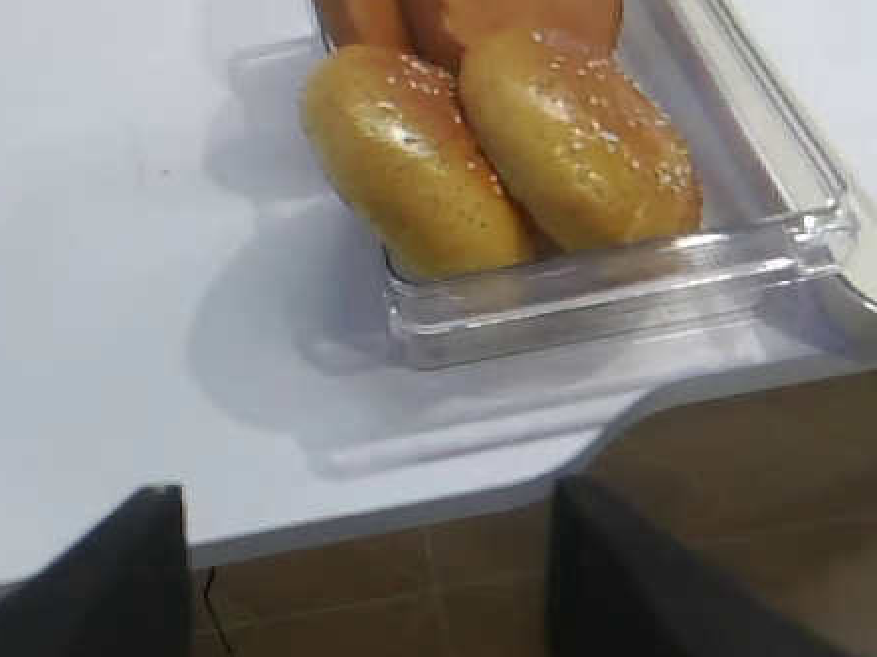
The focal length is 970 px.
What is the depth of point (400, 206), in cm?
26.7
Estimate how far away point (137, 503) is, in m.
0.11
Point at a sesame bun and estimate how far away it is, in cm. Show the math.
Location: (503, 131)
Edge pixels: (506, 30), (646, 240)
Size in pixels = √((646 − 506)² + (240 − 30)²) = 252 px
Actual size ≈ 7.5 cm
Distance = focal length × actual size ÷ size in pixels = 970 × 7.5 ÷ 252 = 28.9 cm
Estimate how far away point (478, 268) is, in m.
0.28
